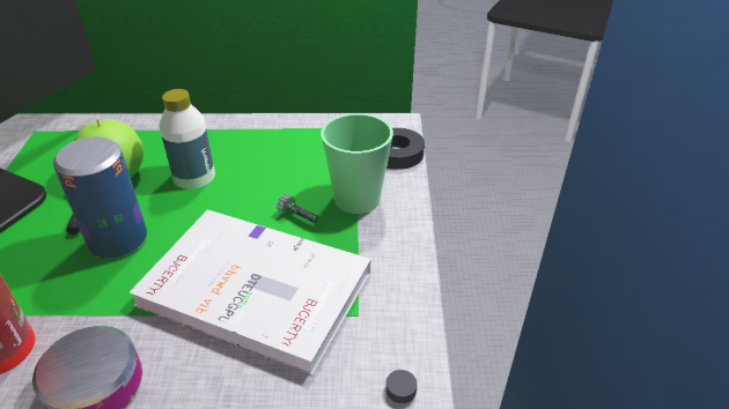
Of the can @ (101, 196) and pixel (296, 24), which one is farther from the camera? Pixel (296, 24)
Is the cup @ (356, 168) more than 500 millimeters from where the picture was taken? Yes
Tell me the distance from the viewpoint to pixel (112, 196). 591 millimeters
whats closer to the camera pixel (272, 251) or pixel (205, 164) Pixel (272, 251)
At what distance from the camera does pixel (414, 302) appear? 597 millimeters
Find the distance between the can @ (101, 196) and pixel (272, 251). 180 millimeters
